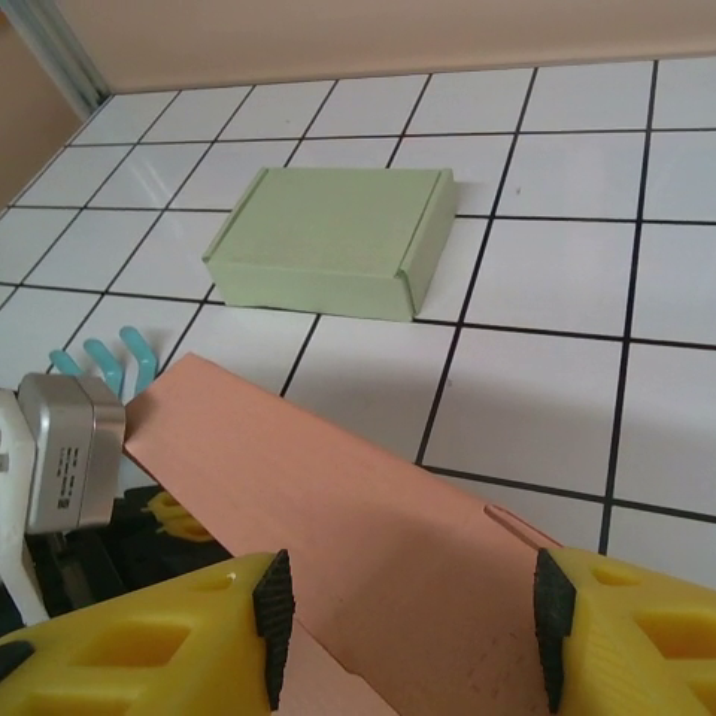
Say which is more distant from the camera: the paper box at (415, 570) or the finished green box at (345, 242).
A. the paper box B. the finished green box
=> B.
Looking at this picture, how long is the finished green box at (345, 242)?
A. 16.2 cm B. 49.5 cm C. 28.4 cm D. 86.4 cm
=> A.
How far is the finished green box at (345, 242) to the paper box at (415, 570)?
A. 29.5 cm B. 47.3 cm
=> A.
